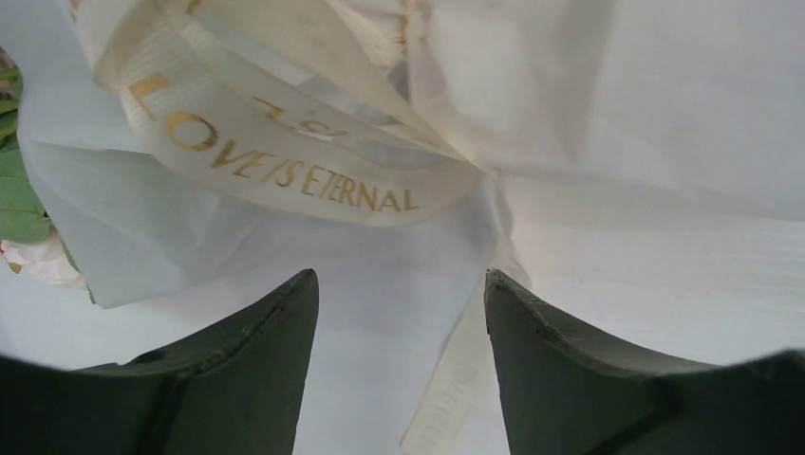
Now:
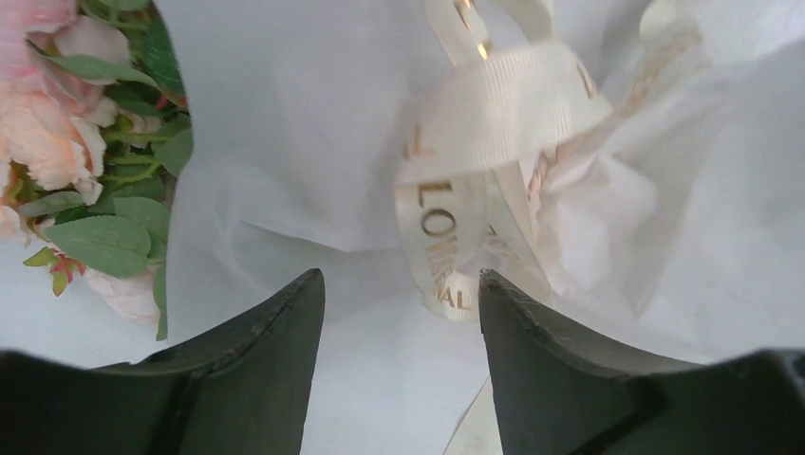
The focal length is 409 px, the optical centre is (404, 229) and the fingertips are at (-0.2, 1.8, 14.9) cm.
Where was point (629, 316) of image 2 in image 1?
[567, 162]
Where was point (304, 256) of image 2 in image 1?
[143, 173]
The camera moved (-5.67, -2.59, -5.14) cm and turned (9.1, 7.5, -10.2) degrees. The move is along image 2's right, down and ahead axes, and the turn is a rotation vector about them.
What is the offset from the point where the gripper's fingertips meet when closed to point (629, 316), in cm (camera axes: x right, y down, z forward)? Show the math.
Match in image 1: (567, 162)
Lens distortion: small
With the camera's turn undone = (567, 162) rotated by (-9.1, -7.5, 10.2) degrees = (510, 252)
Parallax in x = 510 - 629 = -119 px
Pixels from centre = 510 - 404 = 106 px
Depth = (focal length × move right - pixels from centre × move ahead) / parallax = (409 × (-5.67) - 106 × (-5.14)) / (-119) = (-2319.03 - (-544.84)) / (-119) = -1774.19 / (-119) = 14.9 cm
Right of the camera = (x - centre x) × depth / focal length = (629 - 404) × 14.9 / 409 = 8.2 cm
Down from the camera = (y - centre y) × depth / focal length = (316 - 229) × 14.9 / 409 = 3.2 cm
Offset = (right, down, depth) - fingertips = (8.2, 3.2, 14.9) - (-0.2, 1.8, 14.9) = (8.4, 1.4, 0.0) cm
Between the fingers? no
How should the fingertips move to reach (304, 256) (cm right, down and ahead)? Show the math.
Match in image 1: (143, 173)
Lens distortion: small
With the camera's turn undone = (143, 173) rotated by (-9.1, -7.5, 10.2) degrees = (77, 182)
Parallax in x = 77 - 304 = -227 px
Pixels from centre = 77 - 404 = -327 px
Depth = (focal length × move right - pixels from centre × move ahead) / parallax = (409 × (-5.67) - (-327) × (-5.14)) / (-227) = (-2319.03 - 1680.78) / (-227) = -3999.81 / (-227) = 17.6 cm
Right of the camera = (x - centre x) × depth / focal length = (304 - 404) × 17.6 / 409 = -4.3 cm
Down from the camera = (y - centre y) × depth / focal length = (256 - 229) × 17.6 / 409 = 1.2 cm
Offset = (right, down, depth) - fingertips = (-4.3, 1.2, 17.6) - (-0.2, 1.8, 14.9) = (-4.1, -0.6, 2.7) cm
Between the fingers? no
